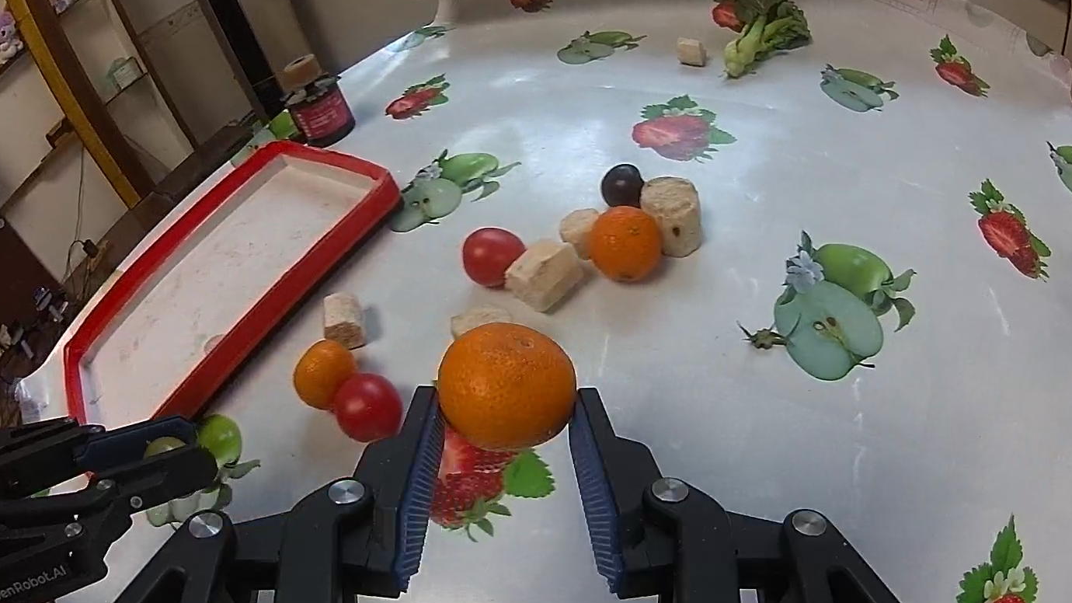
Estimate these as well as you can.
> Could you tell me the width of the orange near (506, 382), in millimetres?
33 mm
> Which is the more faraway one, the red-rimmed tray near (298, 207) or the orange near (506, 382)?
the red-rimmed tray
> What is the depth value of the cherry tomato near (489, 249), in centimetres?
24.6 cm
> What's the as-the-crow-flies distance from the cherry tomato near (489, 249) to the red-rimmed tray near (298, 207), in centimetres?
21.2 cm
